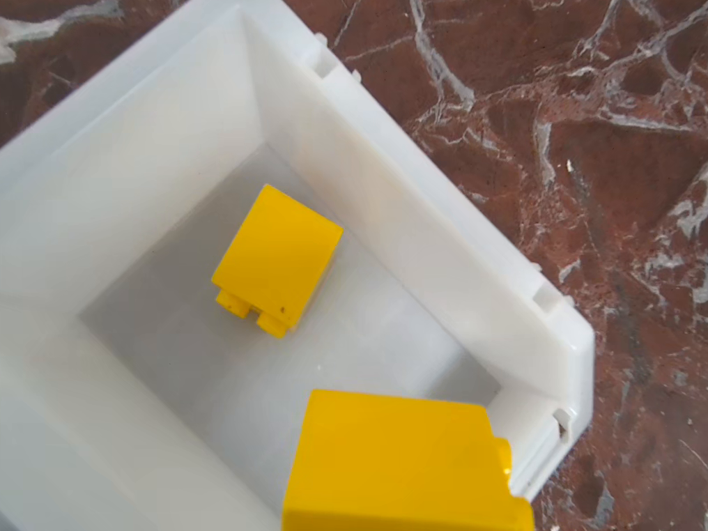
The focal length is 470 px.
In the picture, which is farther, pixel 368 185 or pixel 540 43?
pixel 540 43

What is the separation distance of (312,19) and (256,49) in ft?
0.303

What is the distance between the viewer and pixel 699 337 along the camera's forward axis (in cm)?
21.6

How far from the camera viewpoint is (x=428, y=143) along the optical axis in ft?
0.730

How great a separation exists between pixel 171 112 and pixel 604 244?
19.3cm

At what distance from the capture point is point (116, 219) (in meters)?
0.165

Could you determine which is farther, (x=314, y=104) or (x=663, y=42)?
(x=663, y=42)

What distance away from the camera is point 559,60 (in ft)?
0.779

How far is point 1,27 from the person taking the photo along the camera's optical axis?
8.47 inches

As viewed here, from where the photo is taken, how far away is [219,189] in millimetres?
206

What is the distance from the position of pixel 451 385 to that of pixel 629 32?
0.199 meters

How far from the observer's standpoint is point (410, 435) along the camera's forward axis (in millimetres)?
91

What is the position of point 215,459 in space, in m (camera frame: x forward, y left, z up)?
(0.183, 0.053, -0.071)

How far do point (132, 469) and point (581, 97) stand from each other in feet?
0.793

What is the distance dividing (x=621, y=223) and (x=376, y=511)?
0.207 metres

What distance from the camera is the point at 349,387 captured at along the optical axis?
7.71 inches

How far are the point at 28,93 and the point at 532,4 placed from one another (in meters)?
0.232

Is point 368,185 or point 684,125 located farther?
point 684,125

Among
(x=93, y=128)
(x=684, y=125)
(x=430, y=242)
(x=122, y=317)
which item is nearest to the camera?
(x=93, y=128)

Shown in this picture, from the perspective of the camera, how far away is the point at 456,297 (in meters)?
0.167

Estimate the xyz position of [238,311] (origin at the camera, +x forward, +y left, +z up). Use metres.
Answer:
(0.183, 0.043, -0.017)

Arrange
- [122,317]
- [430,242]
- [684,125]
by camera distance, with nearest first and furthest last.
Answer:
[430,242]
[122,317]
[684,125]

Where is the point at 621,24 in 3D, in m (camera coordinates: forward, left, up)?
(0.245, -0.142, 0.119)
